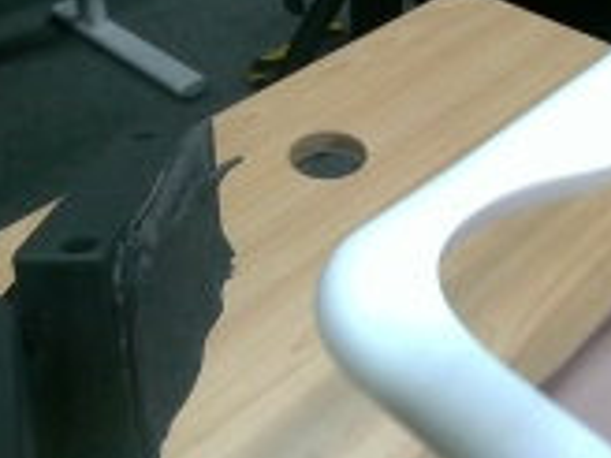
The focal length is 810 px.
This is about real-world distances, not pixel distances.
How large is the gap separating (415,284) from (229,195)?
14.45 inches

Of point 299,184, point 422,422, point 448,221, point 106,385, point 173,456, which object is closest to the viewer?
point 106,385

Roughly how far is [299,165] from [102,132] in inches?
47.89

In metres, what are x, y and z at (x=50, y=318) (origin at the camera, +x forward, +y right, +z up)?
(0.079, -0.024, -0.008)

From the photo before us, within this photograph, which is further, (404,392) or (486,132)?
(486,132)

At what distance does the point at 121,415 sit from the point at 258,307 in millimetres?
344

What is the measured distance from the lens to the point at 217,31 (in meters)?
1.917

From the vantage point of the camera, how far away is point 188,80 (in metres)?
1.715

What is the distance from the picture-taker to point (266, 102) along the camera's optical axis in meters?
0.565

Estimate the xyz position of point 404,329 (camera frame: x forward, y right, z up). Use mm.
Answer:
(129, 16, -16)

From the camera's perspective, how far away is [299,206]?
19.04 inches

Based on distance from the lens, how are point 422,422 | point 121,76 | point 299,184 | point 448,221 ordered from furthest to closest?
point 121,76 > point 299,184 > point 448,221 > point 422,422

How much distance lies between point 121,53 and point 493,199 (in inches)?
68.77

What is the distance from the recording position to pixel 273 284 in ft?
1.437

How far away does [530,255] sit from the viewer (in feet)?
1.457

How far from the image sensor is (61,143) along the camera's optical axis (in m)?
1.633

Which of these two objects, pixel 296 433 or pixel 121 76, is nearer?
pixel 296 433

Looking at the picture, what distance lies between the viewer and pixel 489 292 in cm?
42.6

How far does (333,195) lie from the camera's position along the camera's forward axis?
49.0 centimetres

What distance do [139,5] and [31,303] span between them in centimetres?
205.1

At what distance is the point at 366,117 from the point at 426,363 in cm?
43.2

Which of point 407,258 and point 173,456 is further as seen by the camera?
point 173,456

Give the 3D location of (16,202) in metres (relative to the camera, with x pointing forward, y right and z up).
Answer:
(1.516, -0.513, 0.049)
